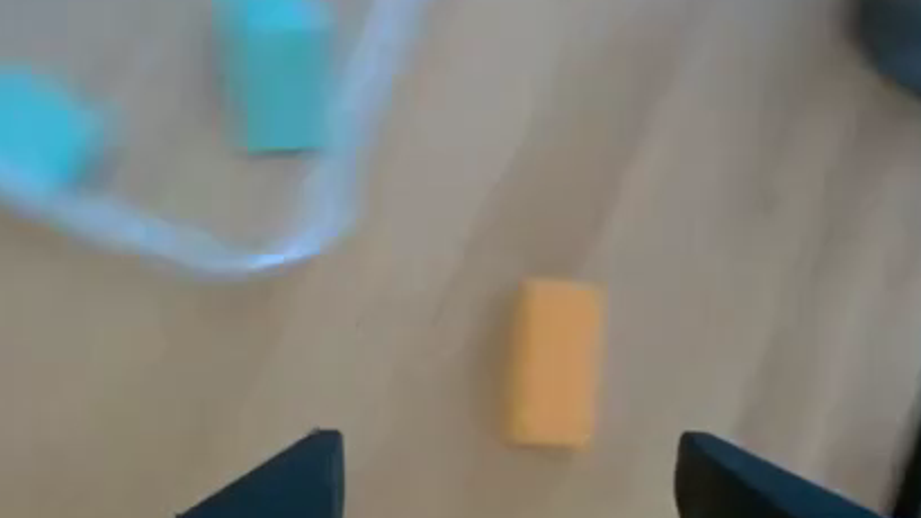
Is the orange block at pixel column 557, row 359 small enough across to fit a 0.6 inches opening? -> No
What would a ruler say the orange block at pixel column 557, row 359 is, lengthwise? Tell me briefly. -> Estimated 2.5 inches.
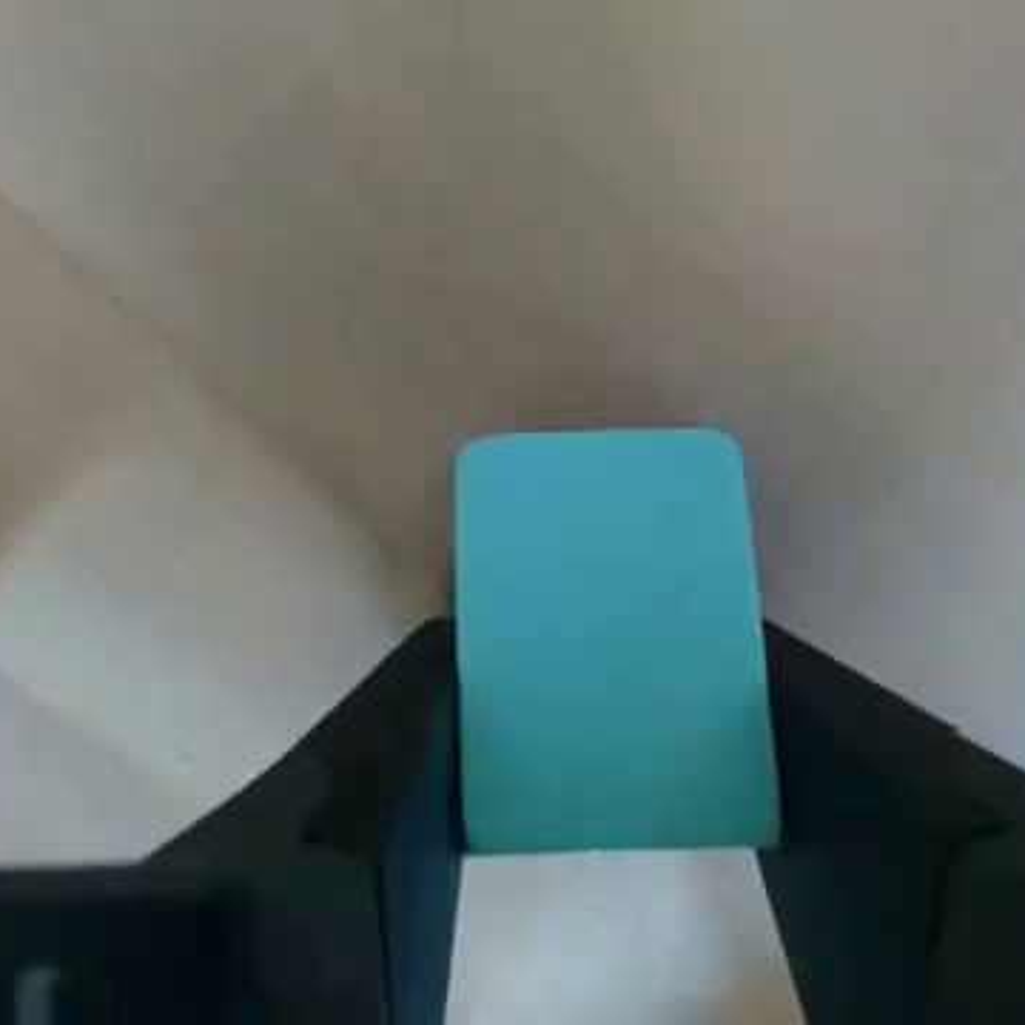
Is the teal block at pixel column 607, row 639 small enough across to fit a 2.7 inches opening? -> Yes
